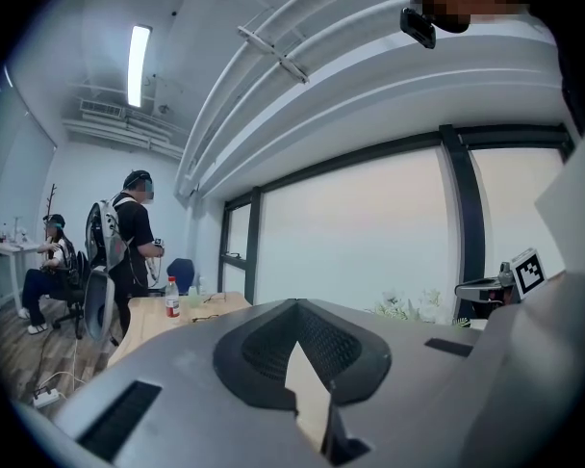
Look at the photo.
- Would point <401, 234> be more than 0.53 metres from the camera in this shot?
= yes
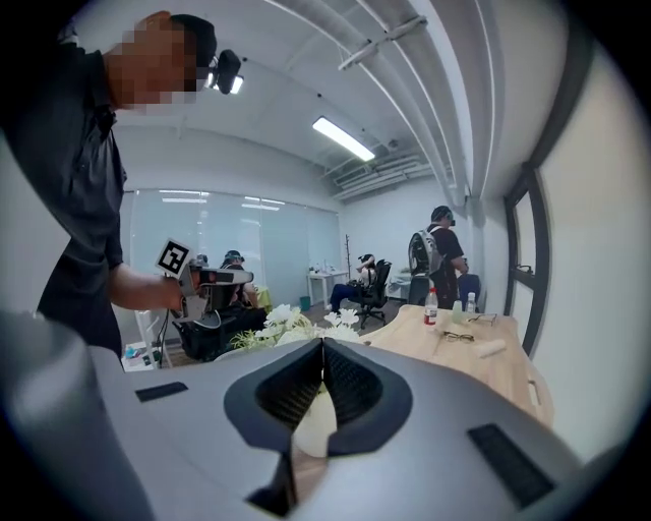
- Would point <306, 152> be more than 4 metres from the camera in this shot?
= no
